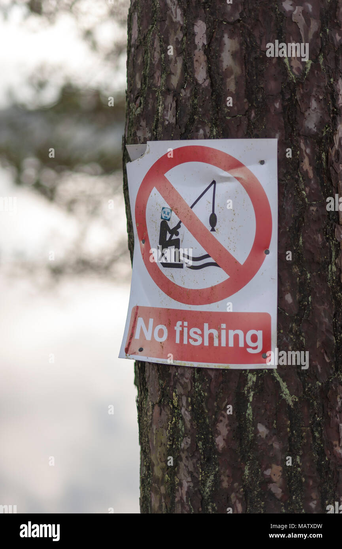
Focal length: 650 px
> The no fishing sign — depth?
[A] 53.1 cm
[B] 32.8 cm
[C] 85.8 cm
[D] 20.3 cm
[C]
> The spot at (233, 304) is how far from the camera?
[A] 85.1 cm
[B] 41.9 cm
[A]
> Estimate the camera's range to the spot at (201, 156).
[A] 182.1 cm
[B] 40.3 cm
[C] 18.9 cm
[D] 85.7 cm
[D]
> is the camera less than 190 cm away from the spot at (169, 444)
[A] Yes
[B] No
[A]
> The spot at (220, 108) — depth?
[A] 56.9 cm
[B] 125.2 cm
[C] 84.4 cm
[C]
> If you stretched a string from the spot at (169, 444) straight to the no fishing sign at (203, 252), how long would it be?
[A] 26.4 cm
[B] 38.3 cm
[A]
